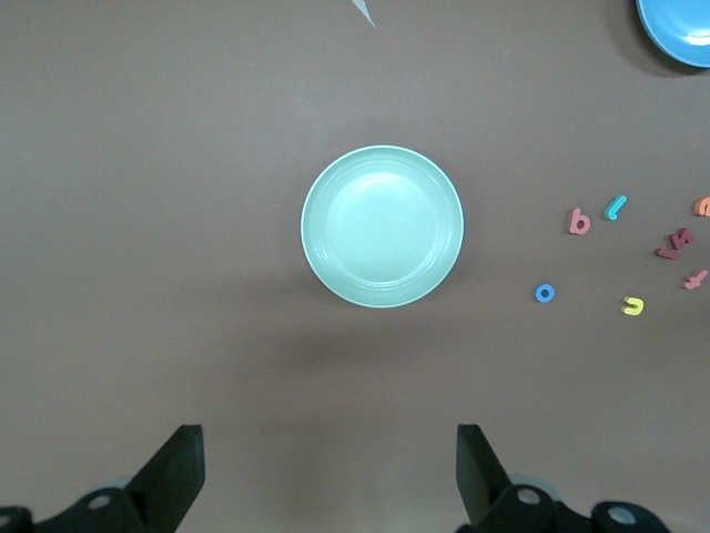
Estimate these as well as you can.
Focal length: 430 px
Query: Could a parallel gripper set to 9.6 cm close around the green plate? Return JSON.
Result: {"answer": false}
